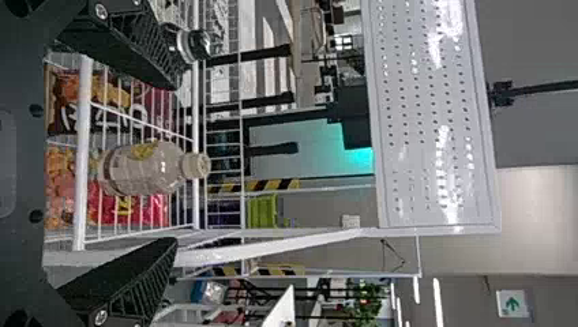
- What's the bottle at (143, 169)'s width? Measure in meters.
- ~0.06 m
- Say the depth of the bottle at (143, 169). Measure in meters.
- ~0.33 m
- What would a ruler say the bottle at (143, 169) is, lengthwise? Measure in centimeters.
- ~13 cm
